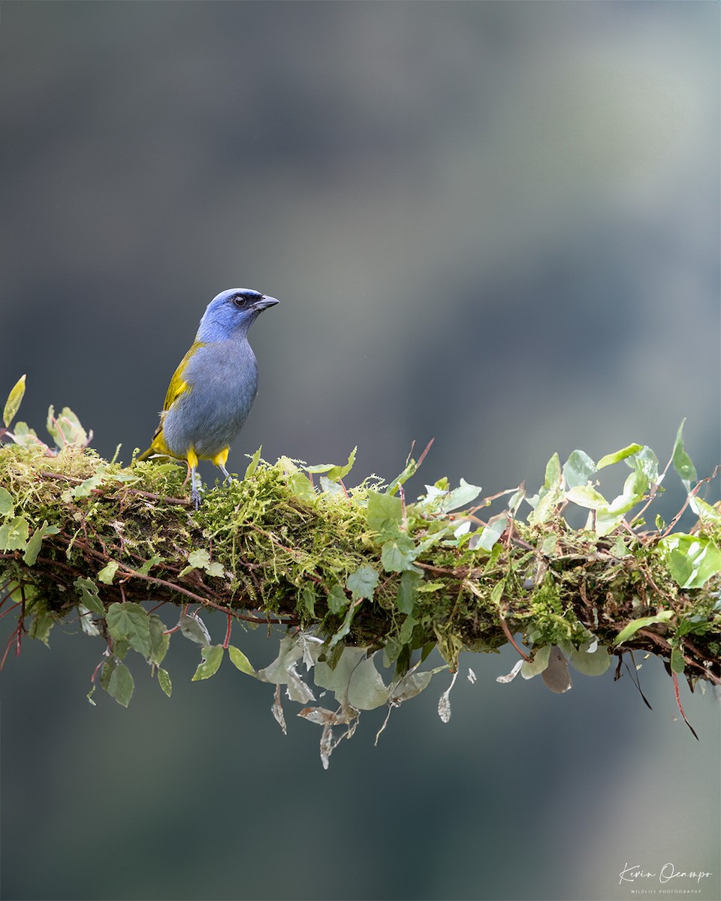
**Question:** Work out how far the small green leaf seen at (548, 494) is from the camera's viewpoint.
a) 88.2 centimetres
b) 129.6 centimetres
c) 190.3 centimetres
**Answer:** a

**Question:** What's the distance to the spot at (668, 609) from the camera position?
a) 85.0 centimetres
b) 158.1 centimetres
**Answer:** a

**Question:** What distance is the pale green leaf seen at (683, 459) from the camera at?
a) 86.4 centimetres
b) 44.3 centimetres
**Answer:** a

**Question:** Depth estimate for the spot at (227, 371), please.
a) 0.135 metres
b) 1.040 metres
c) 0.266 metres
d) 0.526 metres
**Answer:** b

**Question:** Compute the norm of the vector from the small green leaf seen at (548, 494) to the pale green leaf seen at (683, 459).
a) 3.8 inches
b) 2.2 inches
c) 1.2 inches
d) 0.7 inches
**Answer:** a

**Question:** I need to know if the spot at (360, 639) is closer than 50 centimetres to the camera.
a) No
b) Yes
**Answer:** a

